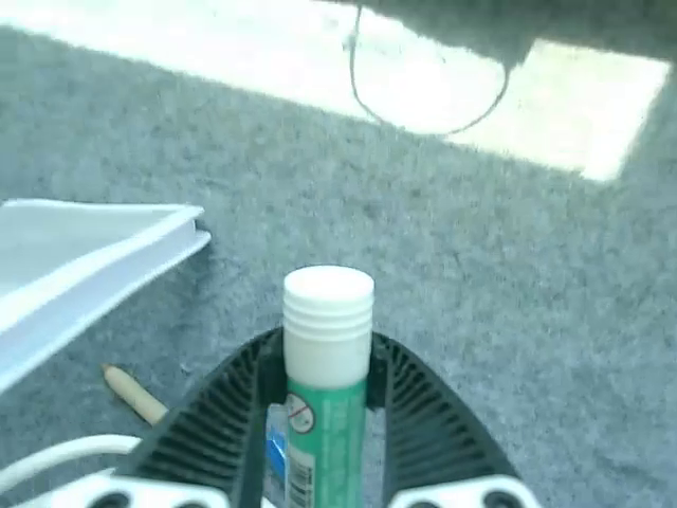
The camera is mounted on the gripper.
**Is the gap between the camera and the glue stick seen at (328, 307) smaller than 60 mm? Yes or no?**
no

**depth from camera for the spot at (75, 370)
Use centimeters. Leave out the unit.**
26.9

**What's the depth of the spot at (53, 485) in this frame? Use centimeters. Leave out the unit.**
25.5

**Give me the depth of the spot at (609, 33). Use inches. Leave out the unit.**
11.4

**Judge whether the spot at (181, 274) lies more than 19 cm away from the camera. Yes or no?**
yes

